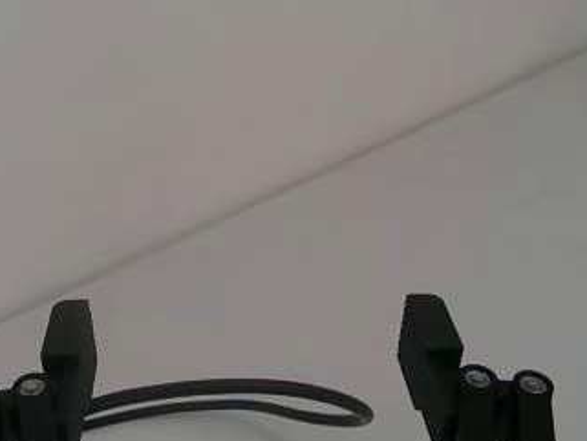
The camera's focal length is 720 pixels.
how far apart the surface at [222, 211] and the surface at [372, 229]
Report lengths in inches. 5.2 inches
Distance between the surface at [362, 28] and the surface at [156, 335] please
Report lengths in inches. 11.1 inches
What's the distance to the surface at [405, 229] from the camera position in inches? 18.3 inches
How far is the surface at [134, 154] from me, looking through this camera in inches? 19.6 inches
